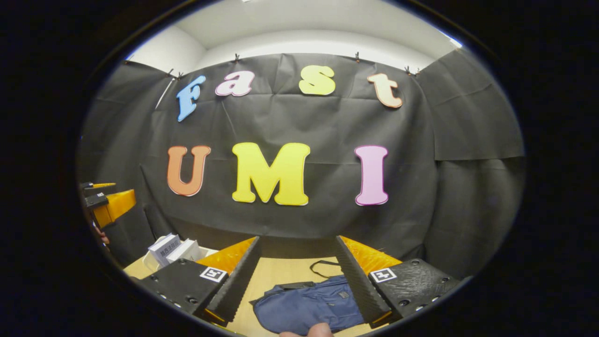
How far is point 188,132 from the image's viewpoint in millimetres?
653

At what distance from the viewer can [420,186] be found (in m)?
0.612

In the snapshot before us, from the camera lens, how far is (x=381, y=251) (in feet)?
2.171

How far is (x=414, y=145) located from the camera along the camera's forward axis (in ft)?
2.052

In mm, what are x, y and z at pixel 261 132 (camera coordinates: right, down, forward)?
(-178, -213, 662)

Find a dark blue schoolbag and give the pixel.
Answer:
[306,308]

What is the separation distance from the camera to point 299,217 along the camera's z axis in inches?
25.99

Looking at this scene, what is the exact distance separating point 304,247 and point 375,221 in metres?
0.387

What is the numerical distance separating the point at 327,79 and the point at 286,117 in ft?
1.187

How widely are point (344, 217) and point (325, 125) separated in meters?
0.501

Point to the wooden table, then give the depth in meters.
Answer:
(276, 275), 0.517 meters

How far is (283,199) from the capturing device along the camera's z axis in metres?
0.659

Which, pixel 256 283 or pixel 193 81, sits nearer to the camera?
pixel 256 283

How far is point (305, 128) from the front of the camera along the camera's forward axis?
2.202ft

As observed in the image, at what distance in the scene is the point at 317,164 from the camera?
0.663m

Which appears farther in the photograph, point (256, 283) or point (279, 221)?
point (279, 221)

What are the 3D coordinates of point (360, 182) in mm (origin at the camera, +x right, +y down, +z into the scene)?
(276, 51, 653)

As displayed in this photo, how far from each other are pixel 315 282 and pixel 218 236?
0.545 m
